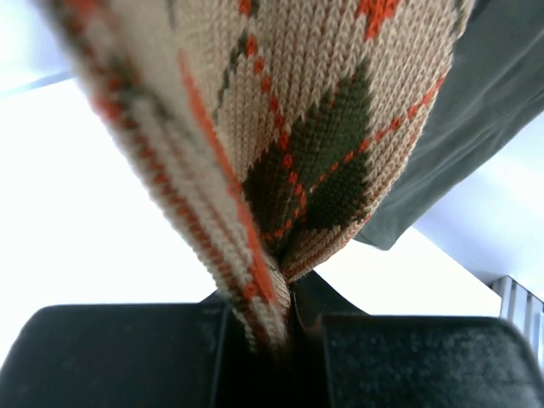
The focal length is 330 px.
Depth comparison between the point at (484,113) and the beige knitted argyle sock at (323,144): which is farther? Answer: The point at (484,113).
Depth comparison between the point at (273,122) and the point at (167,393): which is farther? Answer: The point at (273,122).
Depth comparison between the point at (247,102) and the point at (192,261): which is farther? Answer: The point at (192,261).
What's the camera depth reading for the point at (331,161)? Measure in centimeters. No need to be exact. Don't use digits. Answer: Eight centimetres.
